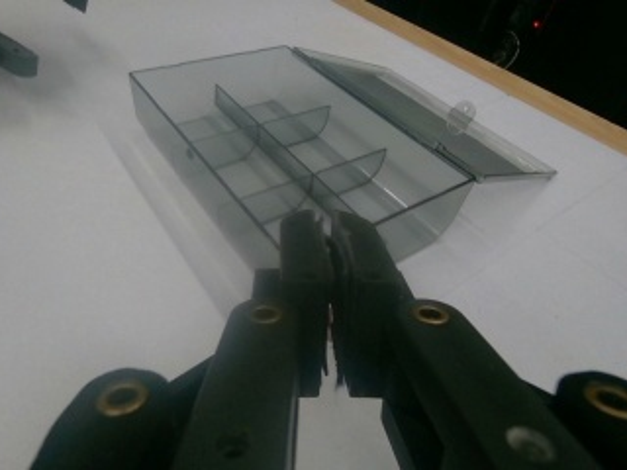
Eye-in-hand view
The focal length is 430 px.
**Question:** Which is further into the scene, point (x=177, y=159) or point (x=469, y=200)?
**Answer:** point (x=469, y=200)

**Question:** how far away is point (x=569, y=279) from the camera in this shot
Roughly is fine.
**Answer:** 25 centimetres

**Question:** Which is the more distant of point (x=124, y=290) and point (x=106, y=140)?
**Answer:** point (x=106, y=140)

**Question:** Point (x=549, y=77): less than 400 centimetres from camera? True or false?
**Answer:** true

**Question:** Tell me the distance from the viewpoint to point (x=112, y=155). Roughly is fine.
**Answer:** 27 centimetres

